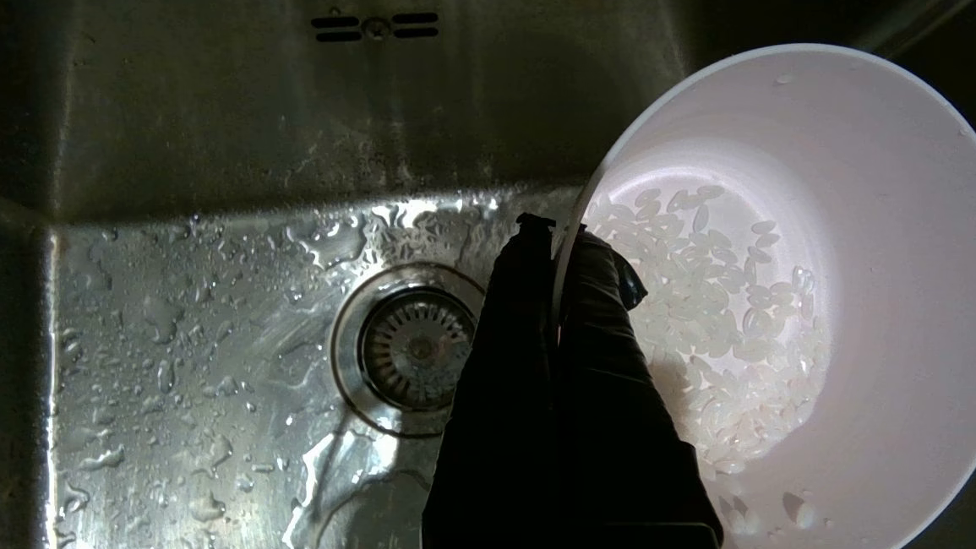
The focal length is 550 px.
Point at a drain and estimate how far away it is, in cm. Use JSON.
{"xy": [405, 322], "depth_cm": 38.3}
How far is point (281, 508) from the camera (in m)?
0.353
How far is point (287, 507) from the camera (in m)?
0.354
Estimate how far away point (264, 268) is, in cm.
37.6
